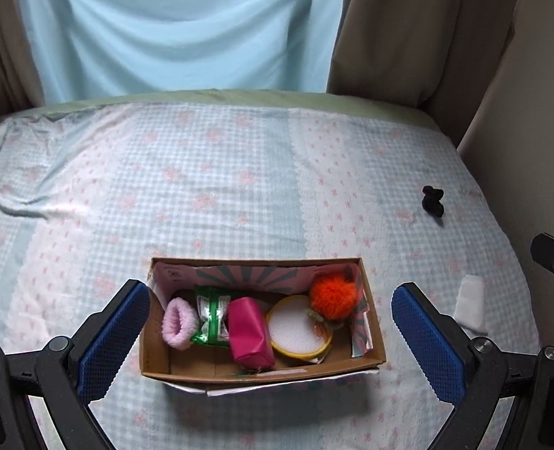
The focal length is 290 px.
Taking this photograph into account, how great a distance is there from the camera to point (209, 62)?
0.94 meters

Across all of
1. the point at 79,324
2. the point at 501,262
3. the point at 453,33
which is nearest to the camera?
the point at 79,324

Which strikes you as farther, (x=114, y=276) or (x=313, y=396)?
(x=114, y=276)

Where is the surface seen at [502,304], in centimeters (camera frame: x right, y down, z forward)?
(49.9, 18.9, 47.8)

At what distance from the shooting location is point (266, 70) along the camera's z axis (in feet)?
3.26

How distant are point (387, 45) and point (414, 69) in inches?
4.83

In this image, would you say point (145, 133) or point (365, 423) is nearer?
point (365, 423)

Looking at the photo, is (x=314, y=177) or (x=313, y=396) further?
(x=314, y=177)

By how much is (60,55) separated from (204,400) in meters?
1.30

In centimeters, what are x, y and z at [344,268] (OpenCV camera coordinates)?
(10.4, 6.7, 43.6)

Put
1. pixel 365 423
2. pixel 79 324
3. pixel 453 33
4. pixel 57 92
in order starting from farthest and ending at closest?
pixel 57 92
pixel 453 33
pixel 79 324
pixel 365 423

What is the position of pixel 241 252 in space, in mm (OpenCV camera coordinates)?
(-64, 51, 524)

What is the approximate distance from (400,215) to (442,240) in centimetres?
11.8

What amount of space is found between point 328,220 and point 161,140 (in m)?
0.45

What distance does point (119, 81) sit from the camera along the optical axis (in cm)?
95.0

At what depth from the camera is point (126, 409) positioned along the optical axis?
0.34 m

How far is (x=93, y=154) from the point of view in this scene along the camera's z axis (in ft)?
2.06

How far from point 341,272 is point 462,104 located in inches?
33.25

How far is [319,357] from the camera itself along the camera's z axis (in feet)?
1.37

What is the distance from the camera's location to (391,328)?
460mm

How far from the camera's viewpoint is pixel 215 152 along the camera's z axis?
65.9 centimetres

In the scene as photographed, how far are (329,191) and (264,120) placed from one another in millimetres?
277

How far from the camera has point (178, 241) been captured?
52.2cm
